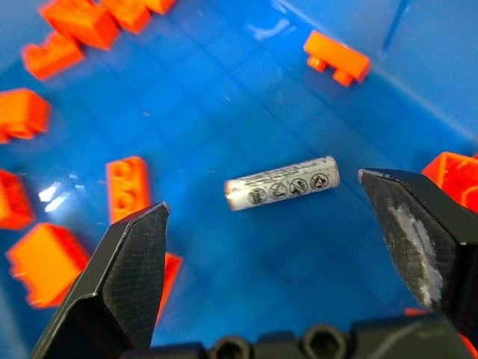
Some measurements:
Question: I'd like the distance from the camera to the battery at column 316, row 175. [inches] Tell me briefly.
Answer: Looking through the camera, the battery at column 316, row 175 is about 5.2 in away.

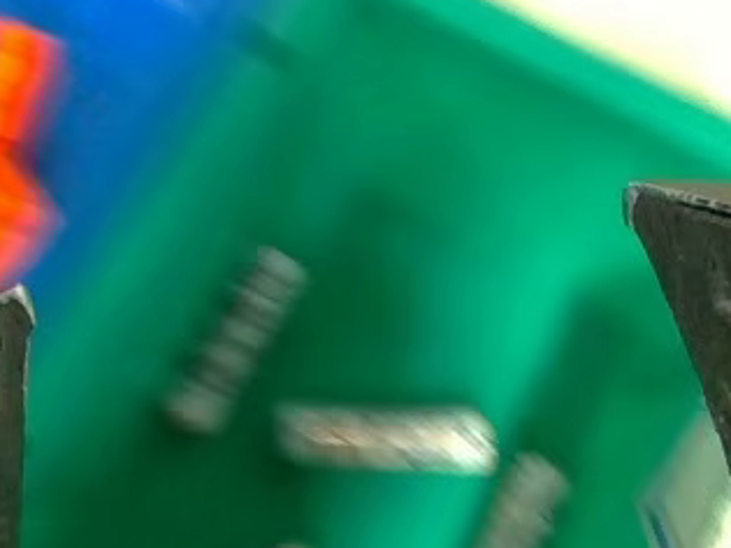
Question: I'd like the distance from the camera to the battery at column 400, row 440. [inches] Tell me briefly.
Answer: Looking through the camera, the battery at column 400, row 440 is about 8.0 in away.

